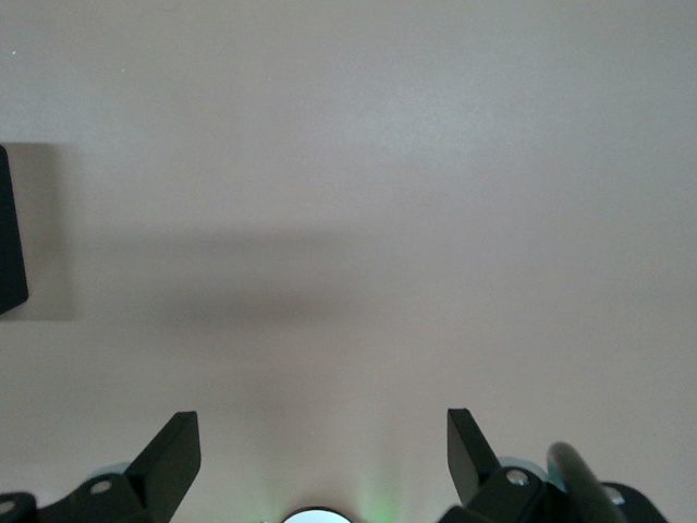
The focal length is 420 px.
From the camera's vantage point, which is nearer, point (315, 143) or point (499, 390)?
point (315, 143)

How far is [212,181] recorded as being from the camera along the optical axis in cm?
58.0

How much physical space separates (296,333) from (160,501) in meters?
0.509

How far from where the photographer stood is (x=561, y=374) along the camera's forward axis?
637 mm

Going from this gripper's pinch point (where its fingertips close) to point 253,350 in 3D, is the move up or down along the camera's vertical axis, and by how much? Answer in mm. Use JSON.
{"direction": "down", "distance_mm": 71}

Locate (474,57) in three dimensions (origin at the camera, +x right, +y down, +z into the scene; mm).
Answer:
(160, -268, 544)

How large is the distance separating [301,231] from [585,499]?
52.1 cm

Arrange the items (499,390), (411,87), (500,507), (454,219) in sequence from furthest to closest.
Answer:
(499,390) → (454,219) → (411,87) → (500,507)

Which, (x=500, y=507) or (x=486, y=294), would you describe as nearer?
(x=500, y=507)

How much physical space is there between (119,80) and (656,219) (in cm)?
75.8

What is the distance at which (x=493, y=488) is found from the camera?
0.100 m

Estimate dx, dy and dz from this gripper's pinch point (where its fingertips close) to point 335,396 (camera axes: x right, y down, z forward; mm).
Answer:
(-13, 145, 484)

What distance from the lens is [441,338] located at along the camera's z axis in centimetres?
62.7

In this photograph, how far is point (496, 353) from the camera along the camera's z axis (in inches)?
24.84

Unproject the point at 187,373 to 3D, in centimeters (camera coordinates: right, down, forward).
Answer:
(-25.0, 16.8, 64.2)

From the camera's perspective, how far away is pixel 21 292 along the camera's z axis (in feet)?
1.948

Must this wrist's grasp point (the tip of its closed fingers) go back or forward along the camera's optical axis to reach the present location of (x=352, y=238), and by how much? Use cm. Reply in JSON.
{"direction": "forward", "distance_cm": 43.2}

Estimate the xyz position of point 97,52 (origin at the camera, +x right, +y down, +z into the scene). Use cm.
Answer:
(-33.2, -27.5, 54.6)

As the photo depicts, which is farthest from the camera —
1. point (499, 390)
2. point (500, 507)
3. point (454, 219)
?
point (499, 390)

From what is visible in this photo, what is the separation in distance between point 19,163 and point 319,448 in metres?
0.601

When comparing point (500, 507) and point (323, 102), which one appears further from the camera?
point (323, 102)

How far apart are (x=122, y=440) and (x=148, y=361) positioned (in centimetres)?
14.9

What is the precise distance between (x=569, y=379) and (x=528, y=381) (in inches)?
2.42

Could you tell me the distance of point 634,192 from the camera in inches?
22.79

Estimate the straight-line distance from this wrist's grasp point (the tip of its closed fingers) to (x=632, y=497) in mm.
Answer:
102

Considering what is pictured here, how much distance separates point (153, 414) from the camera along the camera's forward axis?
2.156ft

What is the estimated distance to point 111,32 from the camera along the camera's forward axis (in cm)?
54.0
